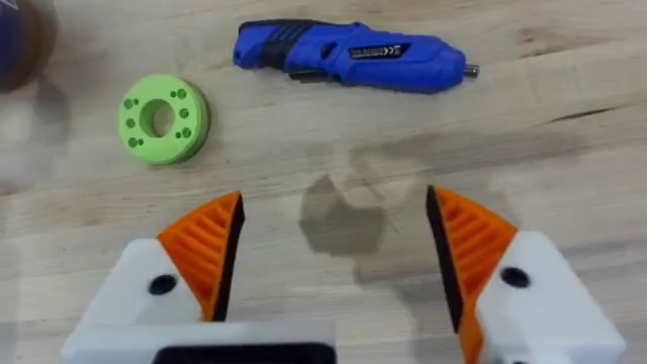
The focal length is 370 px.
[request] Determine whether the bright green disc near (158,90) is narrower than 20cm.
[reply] Yes
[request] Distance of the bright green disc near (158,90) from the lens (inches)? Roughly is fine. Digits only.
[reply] 14
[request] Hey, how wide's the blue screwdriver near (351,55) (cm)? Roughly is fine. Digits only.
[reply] 5
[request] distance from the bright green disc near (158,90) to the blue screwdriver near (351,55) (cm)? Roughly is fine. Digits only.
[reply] 19
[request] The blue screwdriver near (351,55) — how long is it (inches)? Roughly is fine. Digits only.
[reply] 8
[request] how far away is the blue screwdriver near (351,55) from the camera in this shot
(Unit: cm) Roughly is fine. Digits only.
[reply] 31
